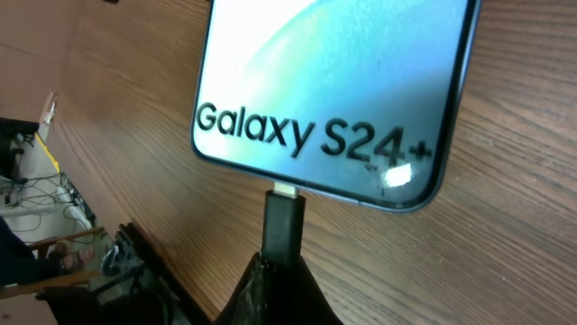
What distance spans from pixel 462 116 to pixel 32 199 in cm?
334.2

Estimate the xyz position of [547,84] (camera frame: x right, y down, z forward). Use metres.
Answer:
(0.190, -0.056, 0.210)

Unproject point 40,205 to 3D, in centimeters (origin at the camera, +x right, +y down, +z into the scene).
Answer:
(-210.6, 37.8, 248.0)

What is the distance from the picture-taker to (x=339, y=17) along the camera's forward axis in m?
0.073

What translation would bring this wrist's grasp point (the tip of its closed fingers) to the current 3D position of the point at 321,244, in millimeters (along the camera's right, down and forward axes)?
(36, 49, 202)

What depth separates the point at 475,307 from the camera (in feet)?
0.741

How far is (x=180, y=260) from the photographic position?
1.330 ft

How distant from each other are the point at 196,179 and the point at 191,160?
0.028 m

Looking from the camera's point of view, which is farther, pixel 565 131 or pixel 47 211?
pixel 47 211

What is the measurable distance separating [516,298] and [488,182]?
86mm

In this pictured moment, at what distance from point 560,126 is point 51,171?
10.123 feet

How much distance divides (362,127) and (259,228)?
28.6 centimetres

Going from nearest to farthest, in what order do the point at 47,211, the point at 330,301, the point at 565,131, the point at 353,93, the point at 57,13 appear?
1. the point at 353,93
2. the point at 565,131
3. the point at 330,301
4. the point at 57,13
5. the point at 47,211

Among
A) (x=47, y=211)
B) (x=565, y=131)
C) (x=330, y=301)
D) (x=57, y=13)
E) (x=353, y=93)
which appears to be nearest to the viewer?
(x=353, y=93)

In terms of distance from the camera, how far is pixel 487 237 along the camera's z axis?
0.735 feet

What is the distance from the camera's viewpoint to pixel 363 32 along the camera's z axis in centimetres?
7.0

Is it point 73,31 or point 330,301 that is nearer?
point 330,301

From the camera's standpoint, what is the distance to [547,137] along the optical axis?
0.208 meters

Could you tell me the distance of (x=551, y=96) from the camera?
0.208m

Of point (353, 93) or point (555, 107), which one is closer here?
point (353, 93)

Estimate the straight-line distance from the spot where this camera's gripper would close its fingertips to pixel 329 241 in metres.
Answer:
0.207

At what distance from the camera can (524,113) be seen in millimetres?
216

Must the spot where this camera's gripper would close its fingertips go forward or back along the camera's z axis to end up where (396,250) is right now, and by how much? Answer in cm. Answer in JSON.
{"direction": "forward", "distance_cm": 16.4}

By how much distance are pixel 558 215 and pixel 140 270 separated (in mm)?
460

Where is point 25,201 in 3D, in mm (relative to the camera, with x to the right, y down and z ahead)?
(-2331, 363, 2594)

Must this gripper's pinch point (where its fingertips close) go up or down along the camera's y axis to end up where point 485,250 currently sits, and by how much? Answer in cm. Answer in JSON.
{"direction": "down", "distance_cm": 3.4}

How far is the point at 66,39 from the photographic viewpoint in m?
0.622
